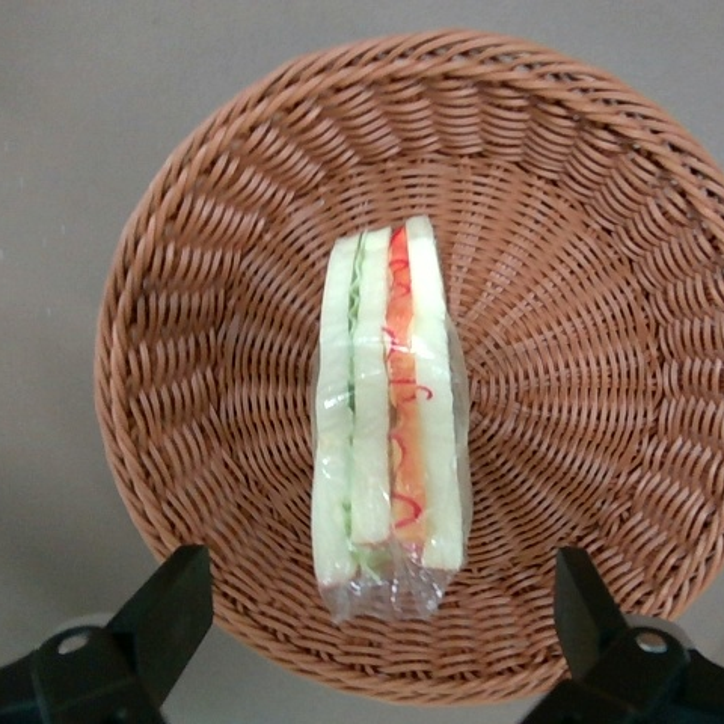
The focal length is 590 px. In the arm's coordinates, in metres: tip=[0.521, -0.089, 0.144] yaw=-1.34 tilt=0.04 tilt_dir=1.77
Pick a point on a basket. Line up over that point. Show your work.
Basket: at (652, 272)
Going straight down, the gripper lands at: (394, 525)
Offset right in the picture ≈ 0.110 m
Offset up in the picture ≈ 0.078 m
Picture right, in the arm's axes = (cos(yaw), sin(yaw)) = (cos(-1.34), sin(-1.34)) = (0.229, -0.973)
Picture up, in the arm's axes = (-sin(yaw), cos(yaw)) = (0.973, 0.229)
Move = offset right × picture right + offset up × picture up = 0.110 × (0.229, -0.973) + 0.078 × (0.973, 0.229) = (0.101, -0.089) m
Goal = tip + move = (0.521, -0.089) + (0.101, -0.089) = (0.622, -0.178) m
Length of the move = √(0.101² + (-0.089)²) = 0.135 m
Lined up before moving (within 0.02 m)? 0.135 ≥ 0.02, so no
